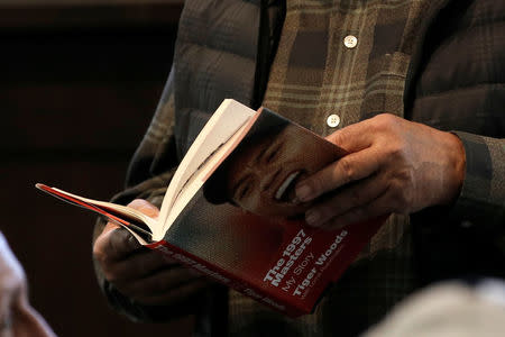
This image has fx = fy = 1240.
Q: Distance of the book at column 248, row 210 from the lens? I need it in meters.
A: about 1.53 m
